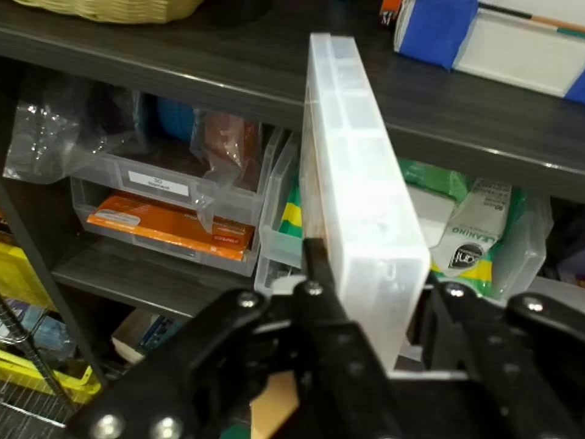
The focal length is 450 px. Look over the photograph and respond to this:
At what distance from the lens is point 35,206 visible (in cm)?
56.6

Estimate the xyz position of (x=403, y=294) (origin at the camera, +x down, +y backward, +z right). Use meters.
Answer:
(0.022, -0.135, 0.033)

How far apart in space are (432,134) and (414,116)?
2.2 centimetres

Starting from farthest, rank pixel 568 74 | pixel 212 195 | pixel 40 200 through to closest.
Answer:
pixel 40 200
pixel 212 195
pixel 568 74

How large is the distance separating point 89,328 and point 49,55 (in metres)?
0.558

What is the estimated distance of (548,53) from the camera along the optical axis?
1.130ft

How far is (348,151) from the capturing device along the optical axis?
0.551 ft

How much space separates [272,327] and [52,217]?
0.586 m

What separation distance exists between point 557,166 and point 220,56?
0.839ft

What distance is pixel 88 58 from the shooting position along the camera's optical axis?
339 mm

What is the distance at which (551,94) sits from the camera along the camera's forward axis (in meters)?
0.364

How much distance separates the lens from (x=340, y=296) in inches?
5.32

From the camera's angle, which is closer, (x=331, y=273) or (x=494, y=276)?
(x=331, y=273)

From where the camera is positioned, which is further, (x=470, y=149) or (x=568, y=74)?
(x=568, y=74)

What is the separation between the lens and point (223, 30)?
0.375 m

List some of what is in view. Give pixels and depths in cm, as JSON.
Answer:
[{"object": "dark shelf", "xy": [255, 55], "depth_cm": 35.6}]

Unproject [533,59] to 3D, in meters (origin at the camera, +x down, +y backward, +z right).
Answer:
(-0.124, -0.350, 0.186)

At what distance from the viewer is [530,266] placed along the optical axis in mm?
458
